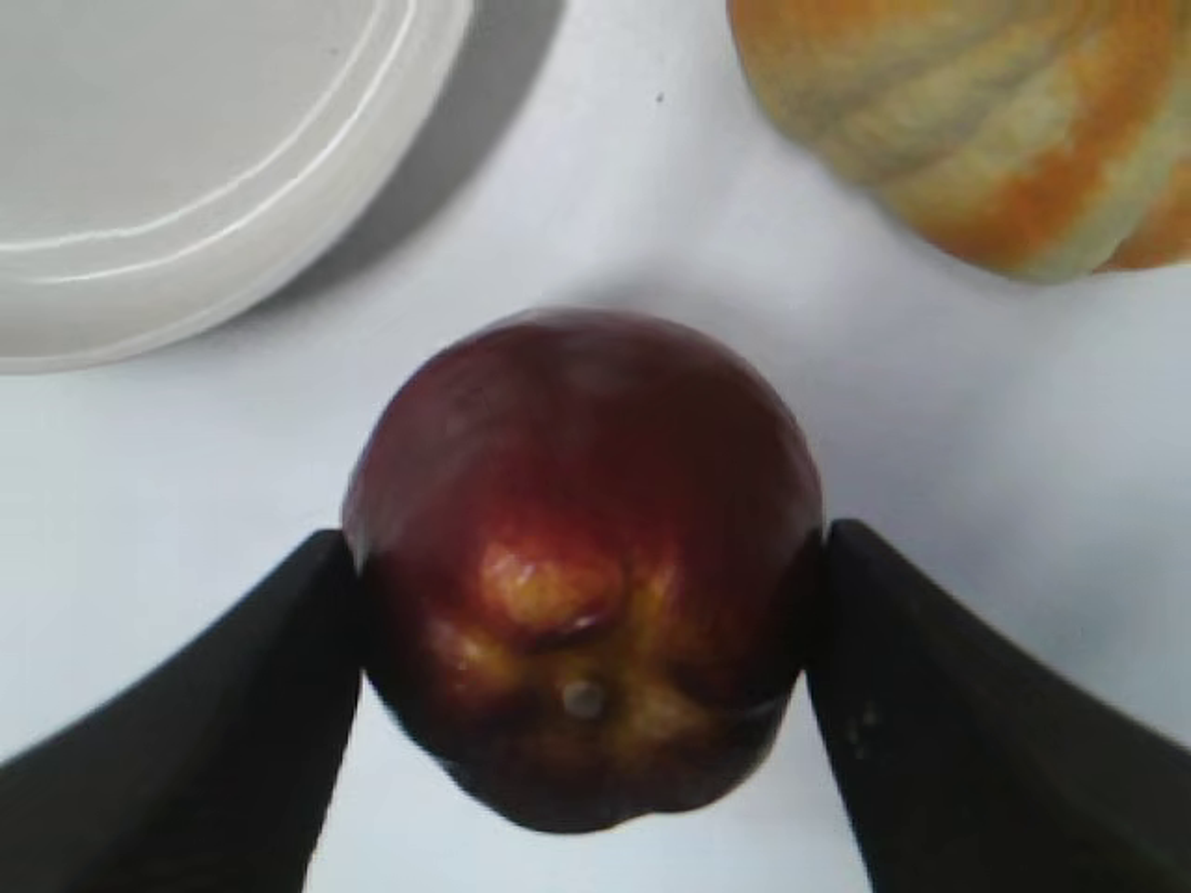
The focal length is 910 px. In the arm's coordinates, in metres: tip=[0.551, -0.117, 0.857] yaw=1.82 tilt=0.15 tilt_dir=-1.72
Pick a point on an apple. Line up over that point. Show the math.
Apple: pixel (581, 568)
Where the gripper would land: (590, 604)
Gap right in the image ≈ 0.001 m
Gap up in the image ≈ 0.017 m
Image right, in the arm's axes = (cos(yaw), sin(yaw)) = (cos(1.82), sin(1.82)) = (-0.247, 0.969)
Image up, in the arm's axes = (-sin(yaw), cos(yaw)) = (-0.969, -0.247)
Move = gap right × image right + gap up × image up = 0.001 × (-0.247, 0.969) + 0.017 × (-0.969, -0.247) = (-0.017, -0.003) m
New position = tip + move = (0.551, -0.117) + (-0.017, -0.003) = (0.534, -0.120) m
Distance to move = √((-0.017)² + (-0.003)²) = 0.017 m
Lined up before the move (within 0.02 m)? 0.017 < 0.02, so yes
